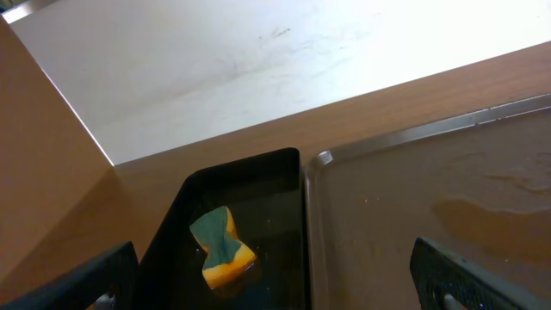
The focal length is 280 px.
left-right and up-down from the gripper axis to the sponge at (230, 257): 4.8 centimeters left and 15.1 centimeters down.
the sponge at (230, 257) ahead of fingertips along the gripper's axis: 14.4 centimeters.
